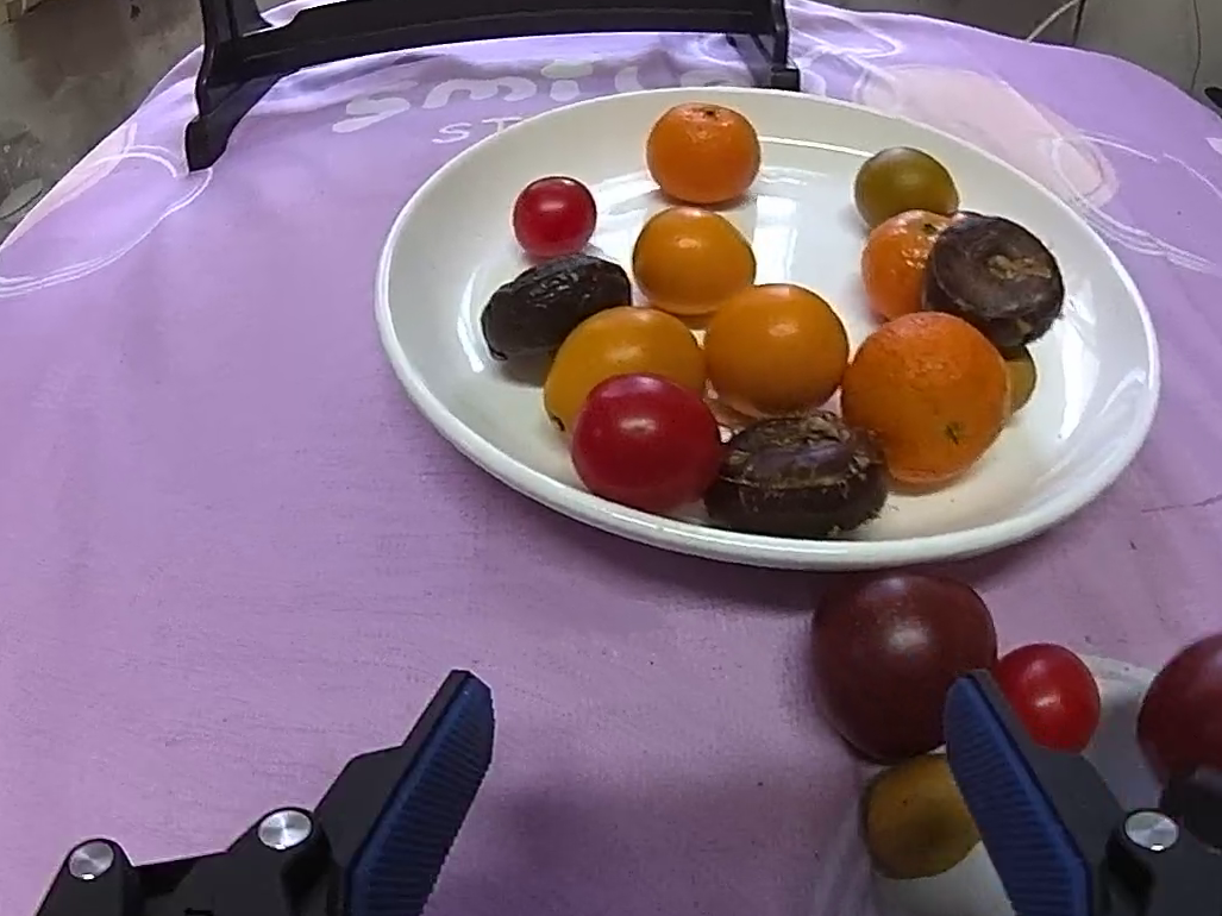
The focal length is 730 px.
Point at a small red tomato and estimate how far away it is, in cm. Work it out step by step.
Pixel: (644, 446)
Opposite edges: (576, 419), (719, 466)
Apparent size = √((719 - 576)² + (466 - 419)²) = 151 px
Physical size ≈ 3.2 cm
Depth = focal length · physical size / apparent size = 730 · 3.2 / 151 = 15.5 cm
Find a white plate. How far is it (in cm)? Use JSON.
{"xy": [452, 252], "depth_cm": 23.1}
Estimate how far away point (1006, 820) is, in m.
0.09
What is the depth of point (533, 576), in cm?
17.5
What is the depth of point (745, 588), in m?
0.18
